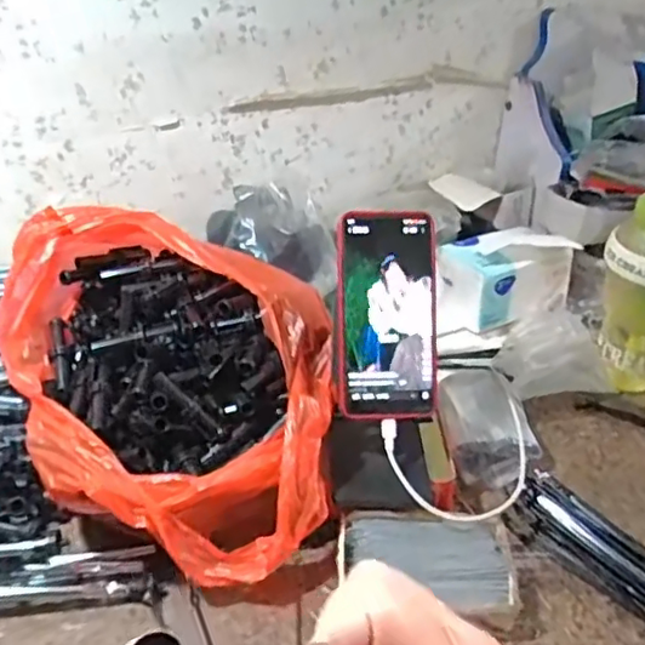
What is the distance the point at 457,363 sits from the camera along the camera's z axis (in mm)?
770

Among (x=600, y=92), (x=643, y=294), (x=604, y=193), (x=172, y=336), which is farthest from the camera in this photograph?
(x=600, y=92)

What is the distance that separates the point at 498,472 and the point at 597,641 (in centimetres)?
15.7

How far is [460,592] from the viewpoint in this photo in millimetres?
491

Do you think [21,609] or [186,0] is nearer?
[21,609]

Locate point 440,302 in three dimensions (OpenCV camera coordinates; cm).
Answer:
(14.5, -2.5, 83.1)

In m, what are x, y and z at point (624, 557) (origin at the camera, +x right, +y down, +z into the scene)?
(0.238, 0.185, 0.533)

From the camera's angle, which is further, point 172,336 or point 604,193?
point 604,193

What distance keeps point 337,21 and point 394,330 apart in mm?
432

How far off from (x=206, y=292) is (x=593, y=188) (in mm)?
504

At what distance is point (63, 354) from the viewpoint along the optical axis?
57.8cm

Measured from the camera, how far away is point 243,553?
512 mm

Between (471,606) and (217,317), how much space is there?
0.30 m

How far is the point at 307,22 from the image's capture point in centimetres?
76.0

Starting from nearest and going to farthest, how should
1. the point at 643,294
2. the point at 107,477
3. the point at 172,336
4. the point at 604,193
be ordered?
1. the point at 107,477
2. the point at 172,336
3. the point at 643,294
4. the point at 604,193

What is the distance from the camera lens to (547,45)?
0.92 metres

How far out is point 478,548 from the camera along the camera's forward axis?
1.728ft

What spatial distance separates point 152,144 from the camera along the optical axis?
0.77 meters

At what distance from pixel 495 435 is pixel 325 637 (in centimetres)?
46.0

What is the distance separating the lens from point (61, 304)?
615mm

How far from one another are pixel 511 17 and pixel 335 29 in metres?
0.25

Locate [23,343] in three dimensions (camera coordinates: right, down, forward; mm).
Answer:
(-251, 18, 569)
